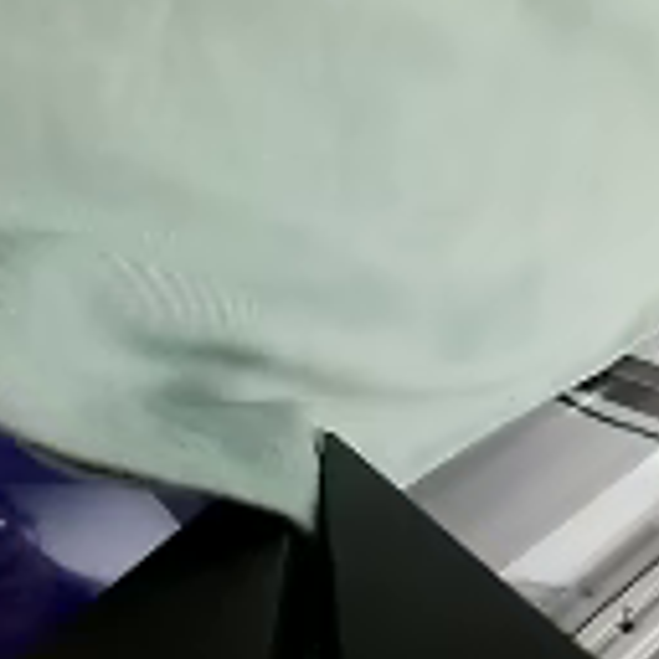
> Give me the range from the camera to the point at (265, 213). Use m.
roughly 0.219m
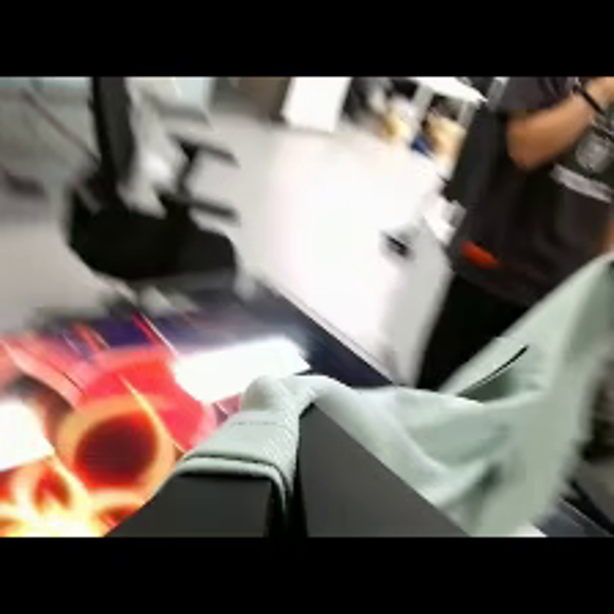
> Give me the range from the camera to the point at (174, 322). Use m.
roughly 1.304m
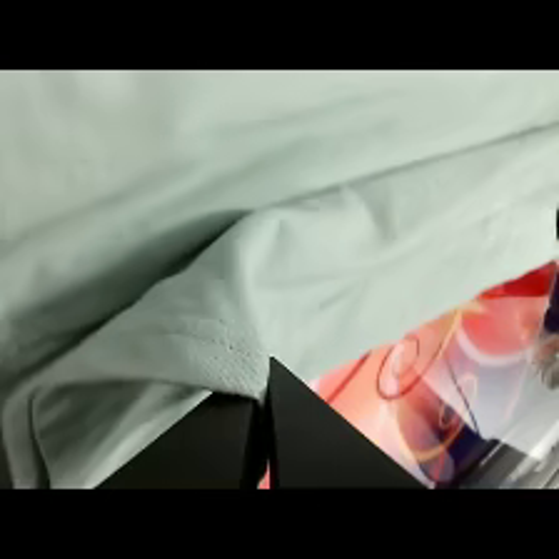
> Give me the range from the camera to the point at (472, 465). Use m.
roughly 0.576m
